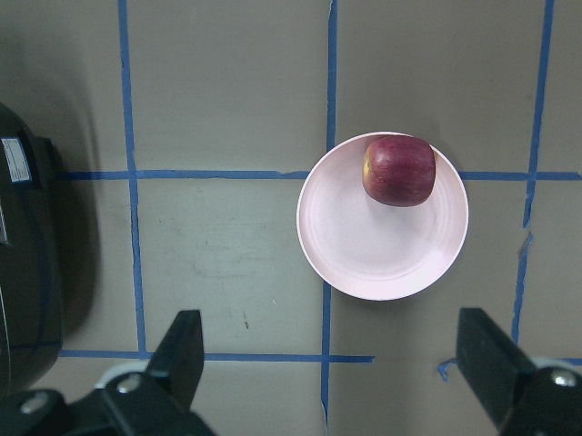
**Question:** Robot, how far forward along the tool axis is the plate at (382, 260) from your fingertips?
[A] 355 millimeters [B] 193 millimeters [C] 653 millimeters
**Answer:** [A] 355 millimeters

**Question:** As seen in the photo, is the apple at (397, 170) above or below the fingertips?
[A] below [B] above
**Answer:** [B] above

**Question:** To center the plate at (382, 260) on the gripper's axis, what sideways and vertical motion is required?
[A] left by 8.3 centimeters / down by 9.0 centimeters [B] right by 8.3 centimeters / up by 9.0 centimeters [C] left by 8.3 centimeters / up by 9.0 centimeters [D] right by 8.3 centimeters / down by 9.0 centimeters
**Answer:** [D] right by 8.3 centimeters / down by 9.0 centimeters

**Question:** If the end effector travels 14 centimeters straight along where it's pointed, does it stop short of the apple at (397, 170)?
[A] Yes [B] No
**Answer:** [A] Yes

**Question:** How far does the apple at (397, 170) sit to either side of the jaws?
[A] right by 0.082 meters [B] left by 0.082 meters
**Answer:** [A] right by 0.082 meters

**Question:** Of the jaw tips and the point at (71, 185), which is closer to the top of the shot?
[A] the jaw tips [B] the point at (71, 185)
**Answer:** [B] the point at (71, 185)

